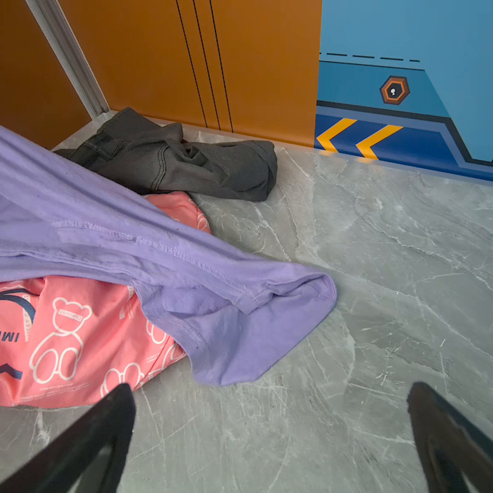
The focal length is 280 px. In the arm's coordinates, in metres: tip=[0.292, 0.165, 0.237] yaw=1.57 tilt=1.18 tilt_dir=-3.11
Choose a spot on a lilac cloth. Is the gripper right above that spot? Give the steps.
Lilac cloth: pixel (51, 220)
Where the gripper would land: (287, 457)
Offset right in the picture ≈ -0.233 m
Offset up in the picture ≈ 0.181 m
Picture right, in the arm's axes = (cos(yaw), sin(yaw)) = (cos(1.57), sin(1.57)) = (0.001, 1.000)
Picture up, in the arm's axes = (-sin(yaw), cos(yaw)) = (-1.000, 0.001)
Move = offset right × picture right + offset up × picture up = -0.233 × (0.001, 1.000) + 0.181 × (-1.000, 0.001) = (-0.181, -0.233) m
Goal = tip + move = (0.292, 0.165) + (-0.181, -0.233) = (0.111, -0.068) m
Length of the move = √((-0.181)² + (-0.233)²) = 0.295 m
Lined up (within 0.02 m)? 0.295 ≥ 0.02, so no
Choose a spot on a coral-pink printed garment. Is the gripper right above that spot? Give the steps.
Coral-pink printed garment: pixel (43, 341)
Where the gripper would land: (287, 457)
Offset right in the picture ≈ -0.205 m
Offset up in the picture ≈ 0.072 m
Picture right, in the arm's axes = (cos(yaw), sin(yaw)) = (cos(1.57), sin(1.57)) = (0.001, 1.000)
Picture up, in the arm's axes = (-sin(yaw), cos(yaw)) = (-1.000, 0.001)
Move = offset right × picture right + offset up × picture up = -0.205 × (0.001, 1.000) + 0.072 × (-1.000, 0.001) = (-0.072, -0.205) m
Goal = tip + move = (0.292, 0.165) + (-0.072, -0.205) = (0.220, -0.040) m
Length of the move = √((-0.072)² + (-0.205)²) = 0.217 m
Lined up (within 0.02 m)? 0.217 ≥ 0.02, so no
